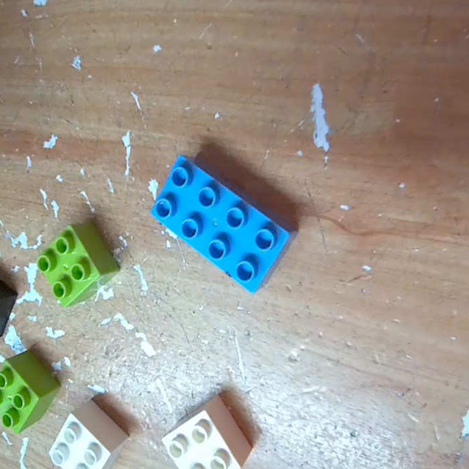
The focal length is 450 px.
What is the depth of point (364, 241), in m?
0.202
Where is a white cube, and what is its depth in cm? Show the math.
Position in the image: (209, 449)
Edge pixels: (176, 465), (238, 426)
Span in pixels = √((238 − 176)² + (465 − 426)²) = 73 px
Physical span ≈ 3.7 cm
Distance = focal length × physical span / span in pixels = 450 × 3.7 / 73 = 22.8 cm
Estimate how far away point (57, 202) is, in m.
0.266
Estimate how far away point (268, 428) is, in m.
0.230
